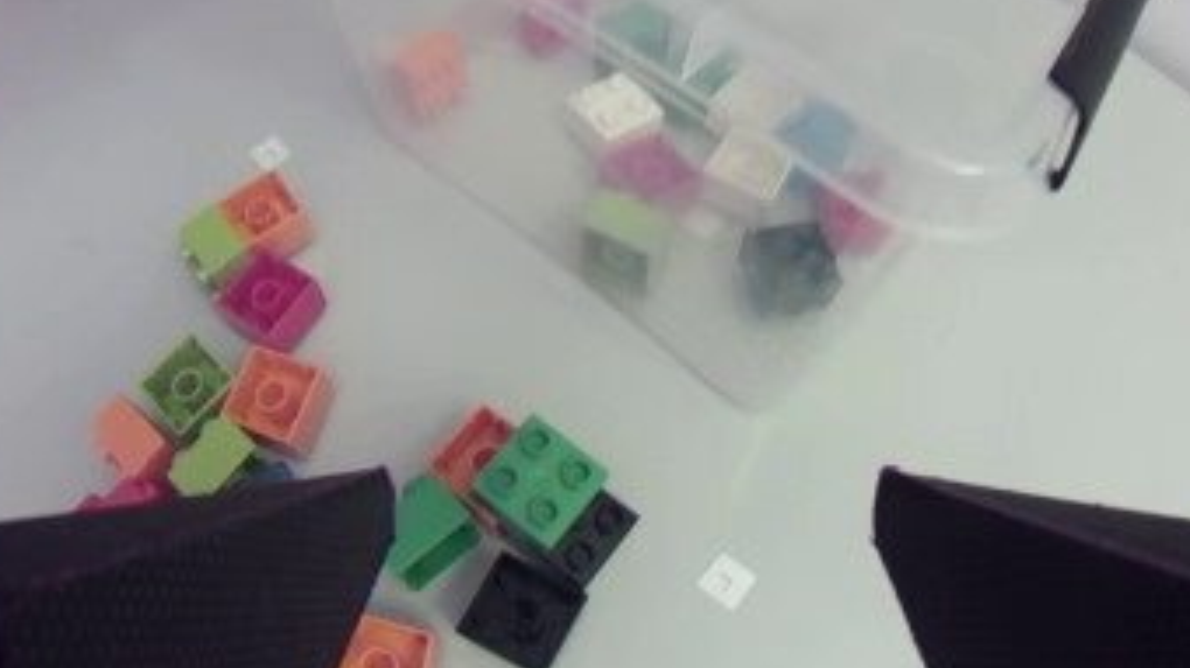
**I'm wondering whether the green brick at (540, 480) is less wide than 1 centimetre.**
no

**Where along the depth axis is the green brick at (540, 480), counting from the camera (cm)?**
23.7 centimetres

